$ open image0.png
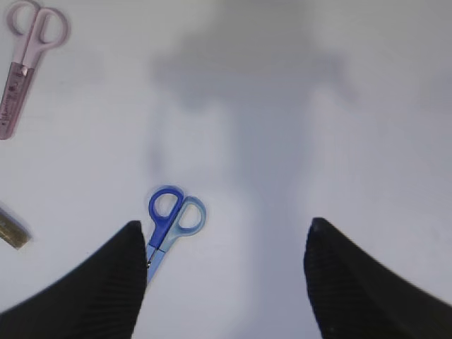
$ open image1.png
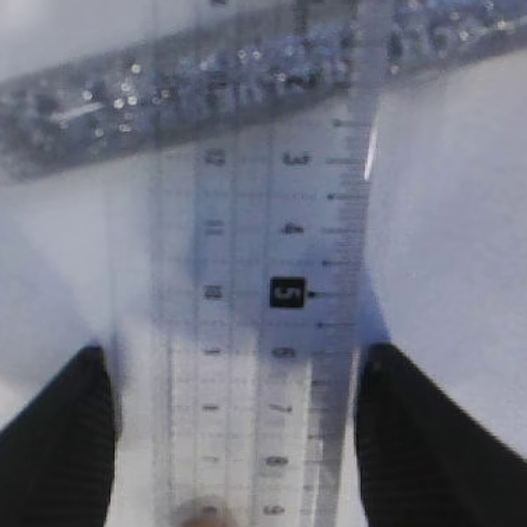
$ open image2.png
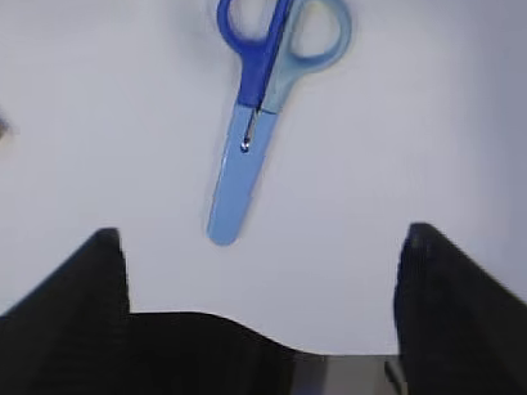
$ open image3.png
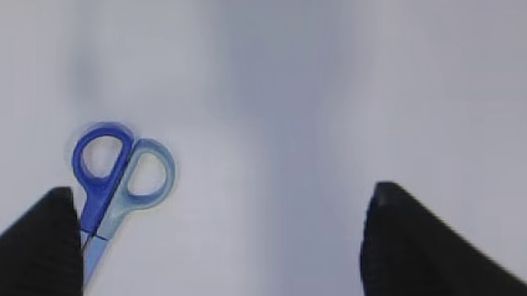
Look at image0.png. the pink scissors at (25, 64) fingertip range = 28 cm
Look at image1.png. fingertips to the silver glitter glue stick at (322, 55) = 6 cm
